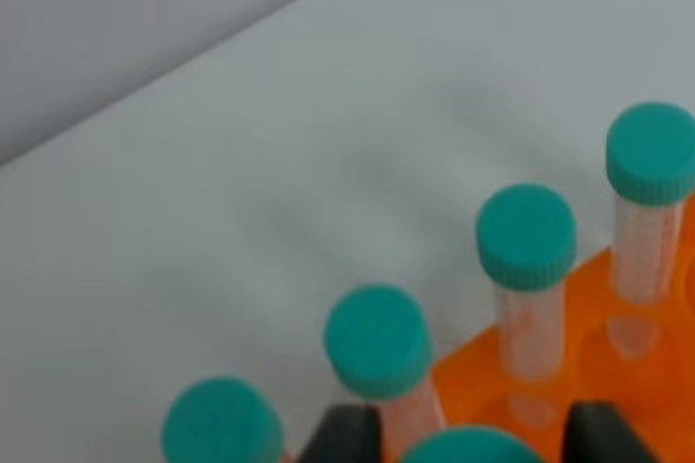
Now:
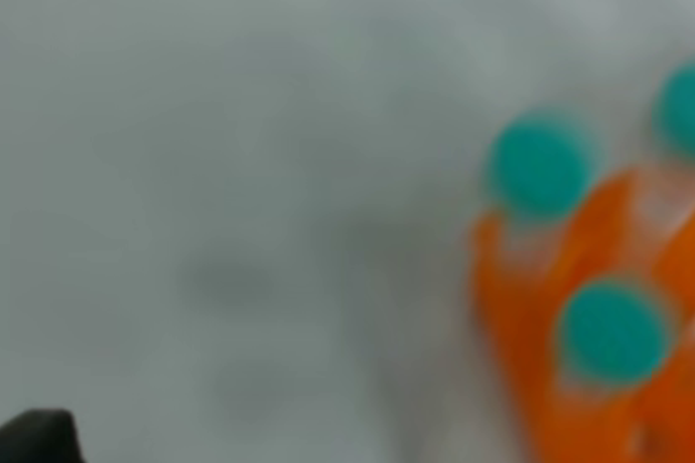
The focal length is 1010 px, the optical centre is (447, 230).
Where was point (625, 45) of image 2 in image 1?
[285, 371]
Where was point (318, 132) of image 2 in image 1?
out of view
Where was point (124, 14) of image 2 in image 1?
out of view
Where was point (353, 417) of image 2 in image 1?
out of view
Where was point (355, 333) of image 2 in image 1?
out of view
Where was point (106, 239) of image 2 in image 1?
out of view
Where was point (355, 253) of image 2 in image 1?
out of view
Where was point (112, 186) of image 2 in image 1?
out of view
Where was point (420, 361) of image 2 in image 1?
out of view
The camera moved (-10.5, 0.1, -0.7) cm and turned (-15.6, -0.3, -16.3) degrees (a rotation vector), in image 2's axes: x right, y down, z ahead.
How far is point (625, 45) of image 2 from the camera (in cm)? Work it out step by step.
Match in image 1: (285, 371)
Lens distortion: small
Corrected for the turn = (285, 371) rotated by (15.6, 0.3, 16.3) degrees = (296, 47)
Shift in x = 296 - 625 = -329 px
Pixels from centre = 296 - 447 = -151 px
Depth = (focal length * move right - pixels from centre * move ahead) / shift = (1010 * (-10.5) - (-151) * (-0.7)) / (-329) = (-10605 - 105.7) / (-329) = -10710.7 / (-329) = 32.6 cm
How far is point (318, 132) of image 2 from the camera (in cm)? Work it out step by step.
Match in image 1: out of view, so can't triangulate
Estimated depth ~ 29.5 cm
